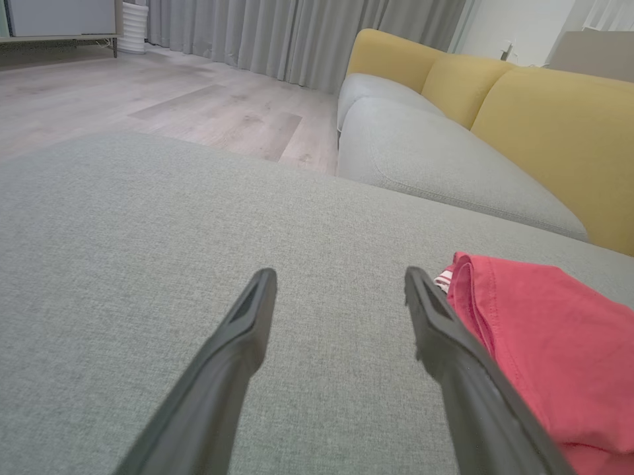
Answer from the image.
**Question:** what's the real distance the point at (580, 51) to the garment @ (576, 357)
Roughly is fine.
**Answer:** Approx. 1.8 metres.

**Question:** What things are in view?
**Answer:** A folded cloth item, a sofa with cushions, curtains, a wooden floor, a cabinet on legs, a white ribbed container and the gripper's fingers are in view.

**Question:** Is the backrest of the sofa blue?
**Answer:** No, the sofa's backrest is yellow.

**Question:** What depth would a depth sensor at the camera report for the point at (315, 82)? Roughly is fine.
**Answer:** Approx. 3.5 metres.

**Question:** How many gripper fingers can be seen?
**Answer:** Two

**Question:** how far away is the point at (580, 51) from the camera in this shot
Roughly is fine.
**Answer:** Approx. 1.3 metres.

